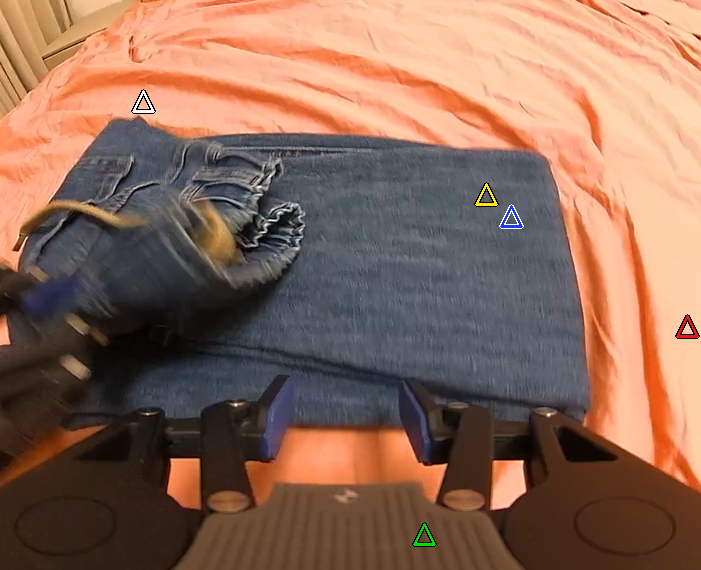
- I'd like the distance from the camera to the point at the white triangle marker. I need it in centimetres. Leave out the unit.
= 39.2
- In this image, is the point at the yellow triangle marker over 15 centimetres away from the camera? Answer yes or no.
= yes
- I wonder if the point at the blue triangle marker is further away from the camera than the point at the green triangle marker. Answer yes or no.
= yes
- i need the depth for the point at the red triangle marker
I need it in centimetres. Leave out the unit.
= 21.1
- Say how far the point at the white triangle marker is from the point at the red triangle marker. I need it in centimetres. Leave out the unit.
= 57.8
